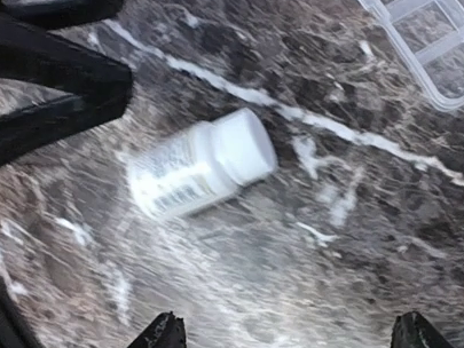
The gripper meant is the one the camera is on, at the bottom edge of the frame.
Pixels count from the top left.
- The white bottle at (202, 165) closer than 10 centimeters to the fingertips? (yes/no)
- yes
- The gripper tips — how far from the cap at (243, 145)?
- 7.6 centimeters
